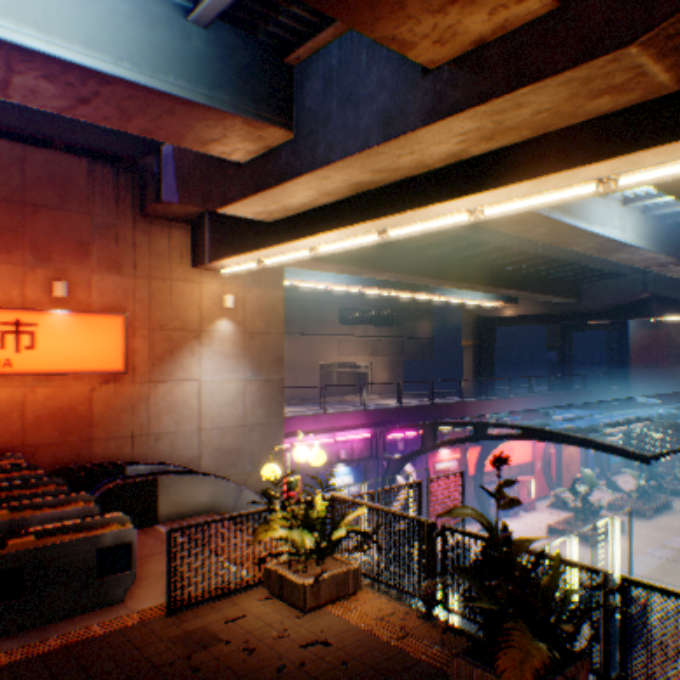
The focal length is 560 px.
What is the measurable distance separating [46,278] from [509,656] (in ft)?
47.0

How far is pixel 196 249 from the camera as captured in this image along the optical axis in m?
17.2

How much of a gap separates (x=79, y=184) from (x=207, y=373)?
615cm

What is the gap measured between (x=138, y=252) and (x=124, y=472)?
630 cm

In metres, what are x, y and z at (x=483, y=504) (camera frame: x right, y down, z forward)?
(8.07, 9.19, 30.22)

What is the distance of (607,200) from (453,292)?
20.2m

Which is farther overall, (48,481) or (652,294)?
(652,294)

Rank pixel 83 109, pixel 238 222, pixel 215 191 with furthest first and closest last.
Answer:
pixel 238 222 → pixel 215 191 → pixel 83 109

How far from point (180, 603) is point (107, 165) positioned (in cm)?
1232

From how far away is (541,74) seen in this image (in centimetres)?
651

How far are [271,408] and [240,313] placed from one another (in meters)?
3.31

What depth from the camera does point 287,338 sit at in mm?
49154

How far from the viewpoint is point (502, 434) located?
2095 cm

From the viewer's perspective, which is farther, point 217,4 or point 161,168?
point 161,168

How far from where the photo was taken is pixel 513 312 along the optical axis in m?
43.7

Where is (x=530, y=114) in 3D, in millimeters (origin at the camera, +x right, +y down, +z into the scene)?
(2597, -3041, 7412)

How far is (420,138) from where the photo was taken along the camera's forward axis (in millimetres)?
8417

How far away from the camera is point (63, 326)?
1519cm

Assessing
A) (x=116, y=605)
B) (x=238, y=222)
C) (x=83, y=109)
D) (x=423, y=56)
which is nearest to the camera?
(x=423, y=56)

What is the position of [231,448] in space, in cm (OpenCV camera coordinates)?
(-335, 346, 1814)

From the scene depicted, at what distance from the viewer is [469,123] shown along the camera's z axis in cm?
778

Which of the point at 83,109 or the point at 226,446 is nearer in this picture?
the point at 83,109

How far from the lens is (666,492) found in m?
36.6
